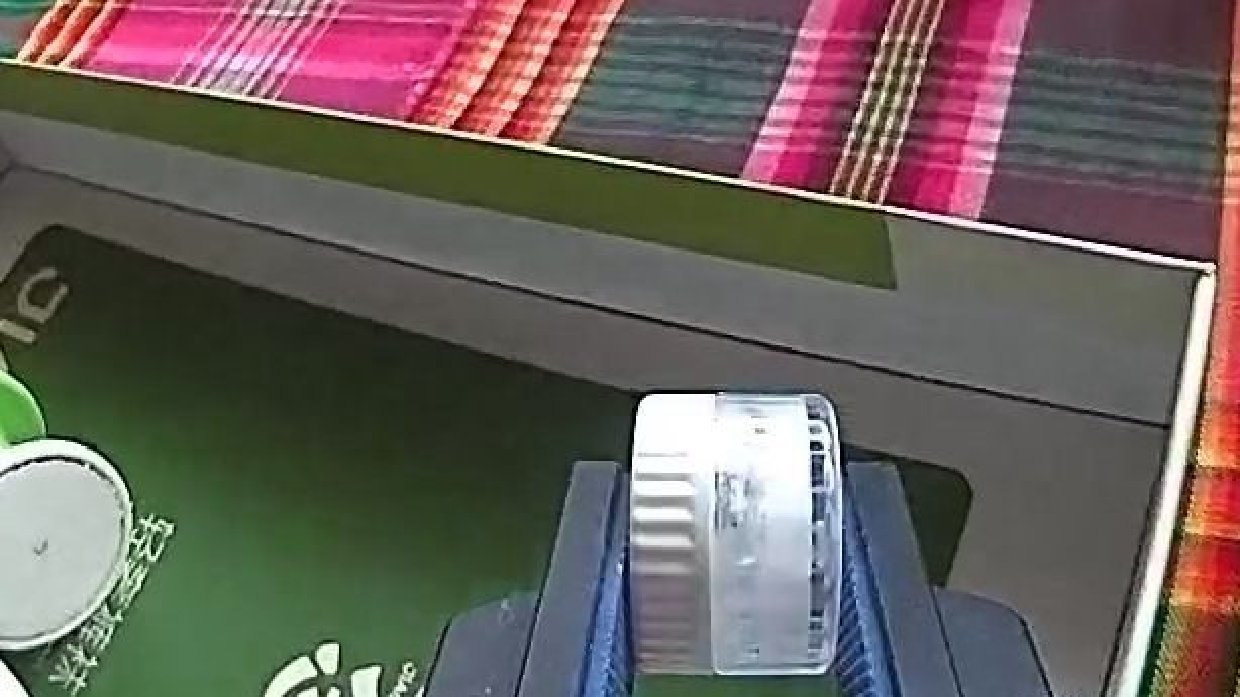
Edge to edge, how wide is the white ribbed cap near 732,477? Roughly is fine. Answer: 19 mm
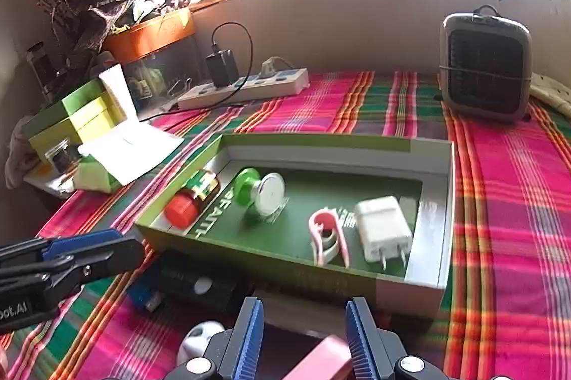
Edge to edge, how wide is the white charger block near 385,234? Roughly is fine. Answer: 34 mm
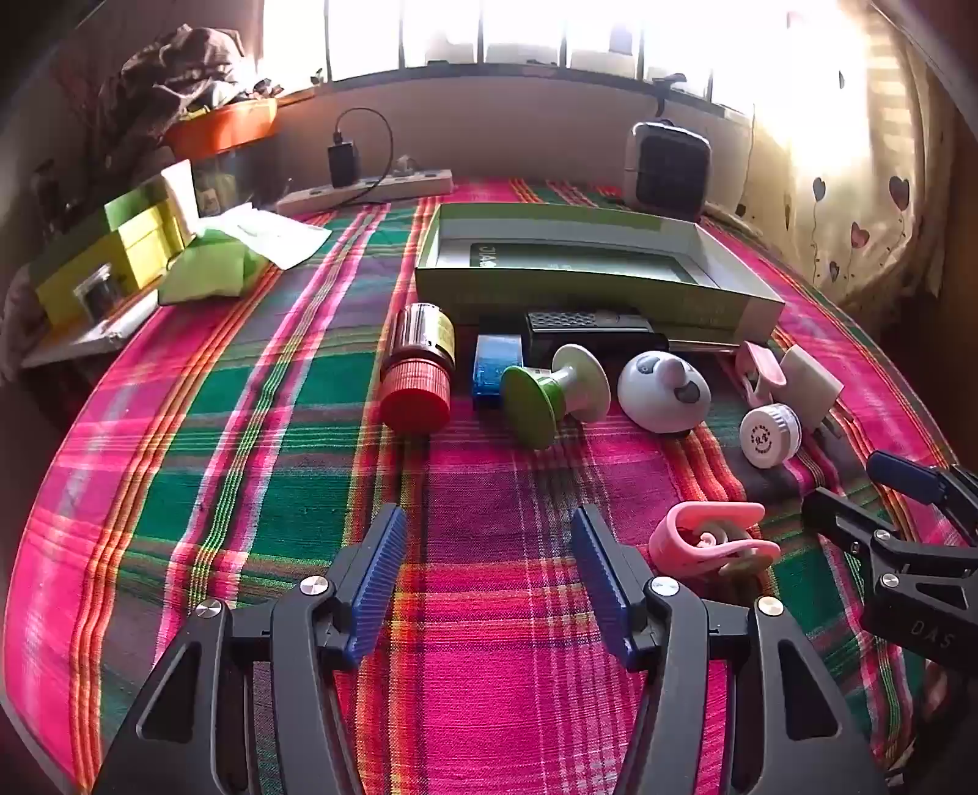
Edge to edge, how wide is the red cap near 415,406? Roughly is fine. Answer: 25 mm
